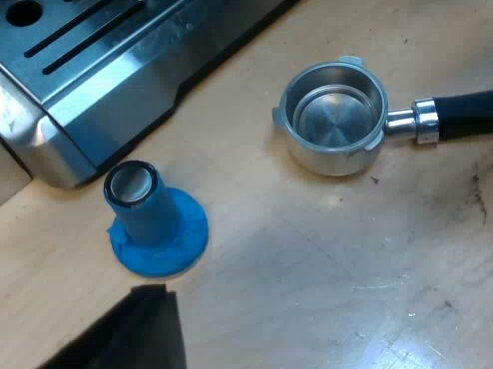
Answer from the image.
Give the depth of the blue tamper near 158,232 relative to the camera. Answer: 30.0 cm
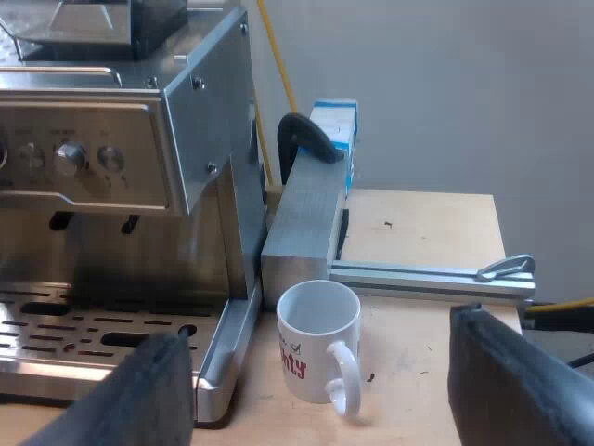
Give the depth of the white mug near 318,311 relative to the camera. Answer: 59.2 cm
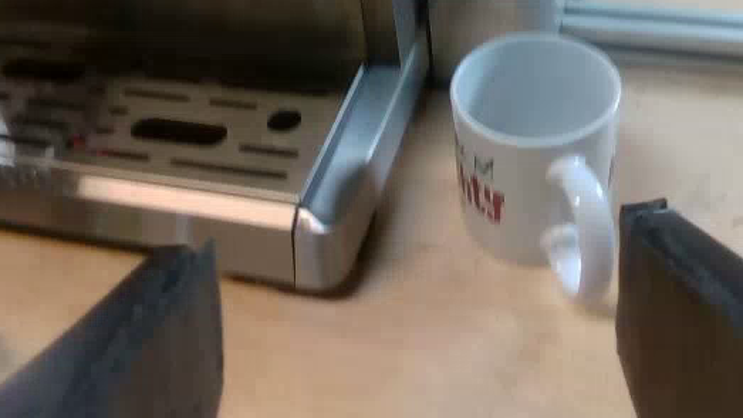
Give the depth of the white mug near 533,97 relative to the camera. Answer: 46.4 cm
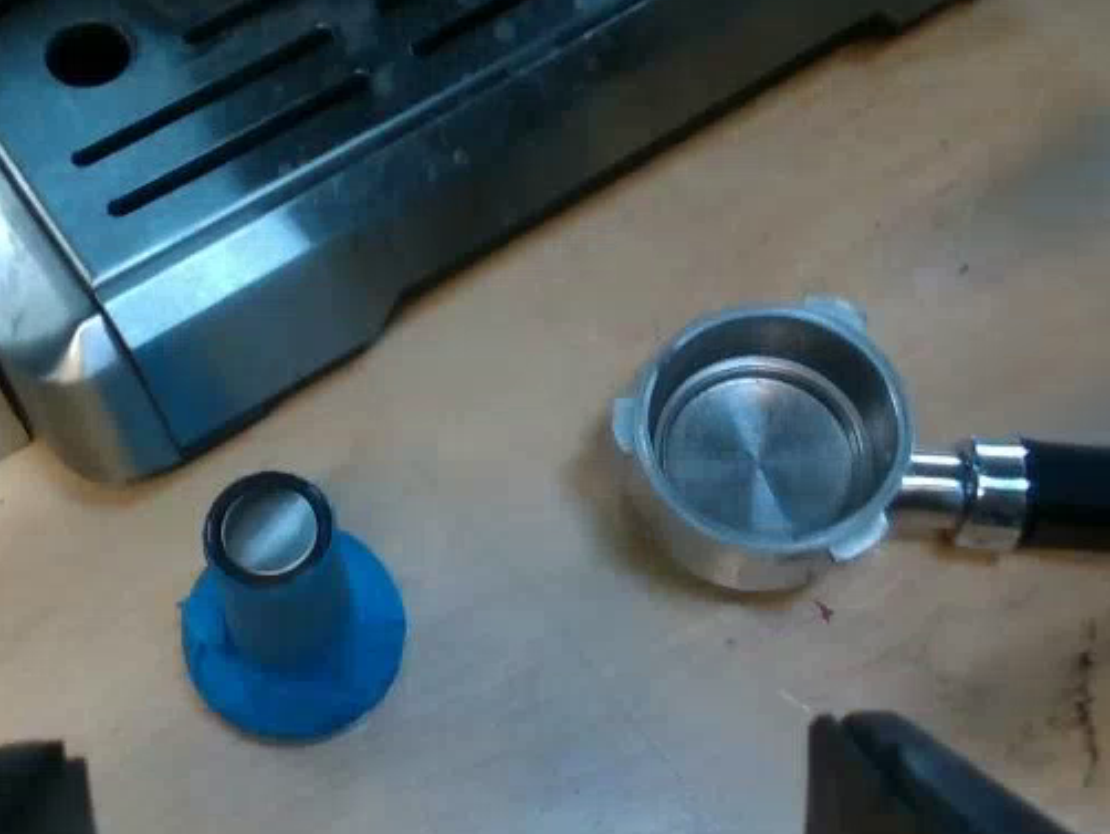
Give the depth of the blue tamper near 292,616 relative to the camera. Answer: 26.0 cm
